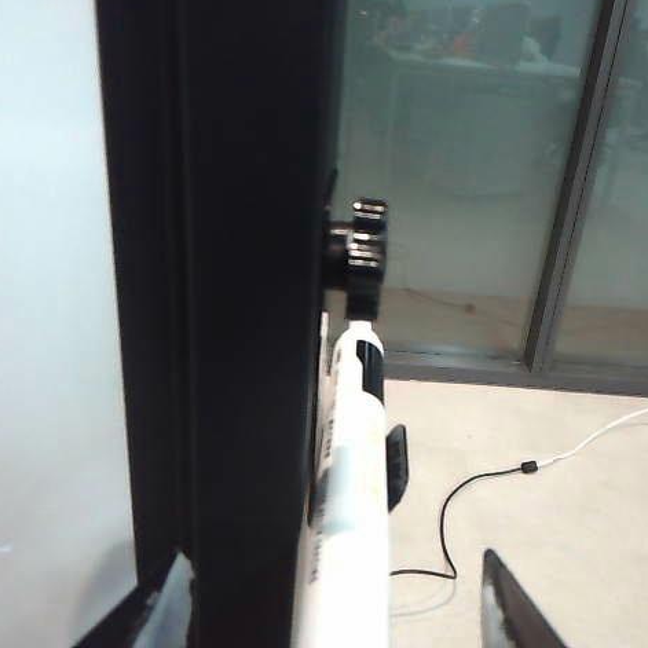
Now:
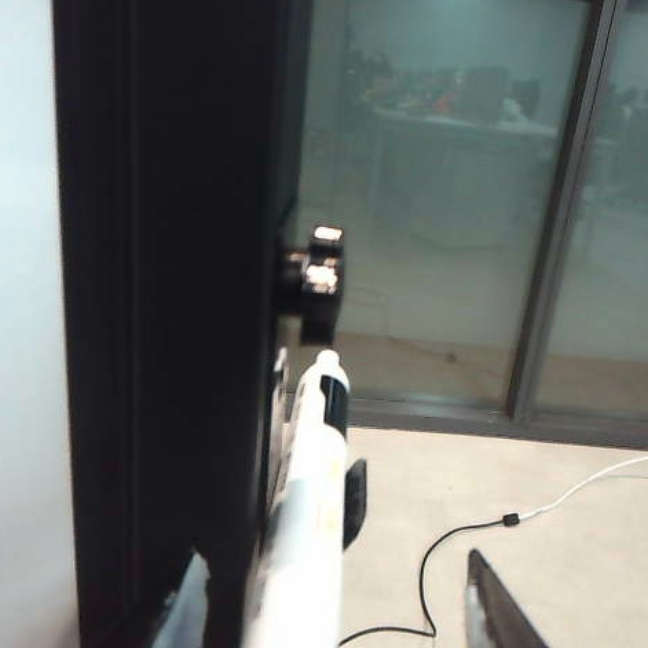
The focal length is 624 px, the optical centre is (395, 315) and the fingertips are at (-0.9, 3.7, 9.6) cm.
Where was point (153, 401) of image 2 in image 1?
[208, 379]
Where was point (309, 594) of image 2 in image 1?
[361, 559]
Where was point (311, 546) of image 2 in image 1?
[359, 512]
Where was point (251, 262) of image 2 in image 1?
[301, 245]
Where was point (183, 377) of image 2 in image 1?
[237, 357]
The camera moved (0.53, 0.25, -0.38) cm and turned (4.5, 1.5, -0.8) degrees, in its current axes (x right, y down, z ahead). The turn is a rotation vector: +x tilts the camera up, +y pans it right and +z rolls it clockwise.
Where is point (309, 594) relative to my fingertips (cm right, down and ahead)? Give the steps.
Same point in image 1: (361, 559)
Lens distortion: small
Without the rotation = (361, 559) rotated by (-4.5, -1.5, 0.8) degrees = (339, 617)
Disparity in x = 339 - 309 = 30 px
Pixels from centre = 339 - 395 = -56 px
Depth = (focal length · move right - pixels from centre · move ahead) / disparity = (624 · 0.53 - (-56) · (-0.38)) / 30 = (330.72 - 21.28) / 30 = 309.44 / 30 = 10.3 cm
Right of the camera = (x - centre x) · depth / focal length = (309 - 395) · 10.3 / 624 = -1.4 cm
Down from the camera = (y - centre y) · depth / focal length = (594 - 315) · 10.3 / 624 = 4.6 cm
Offset = (right, down, depth) - fingertips = (-1.4, 4.6, 10.3) - (-0.9, 3.7, 9.6) = (-0.5, 0.9, 0.7) cm
Between the fingers? maybe
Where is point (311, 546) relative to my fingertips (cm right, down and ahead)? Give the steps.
Same point in image 1: (359, 512)
Lens distortion: small
Without the rotation = (359, 512) rotated by (-4.5, -1.5, 0.8) degrees = (338, 567)
Disparity in x = 338 - 311 = 27 px
Pixels from centre = 338 - 395 = -57 px
Depth = (focal length · move right - pixels from centre · move ahead) / disparity = (624 · 0.53 - (-57) · (-0.38)) / 27 = (330.72 - 21.66) / 27 = 309.06 / 27 = 11.4 cm
Right of the camera = (x - centre x) · depth / focal length = (311 - 395) · 11.4 / 624 = -1.5 cm
Down from the camera = (y - centre y) · depth / focal length = (546 - 315) · 11.4 / 624 = 4.2 cm
Offset = (right, down, depth) - fingertips = (-1.5, 4.2, 11.4) - (-0.9, 3.7, 9.6) = (-0.6, 0.5, 1.8) cm
Between the fingers? maybe
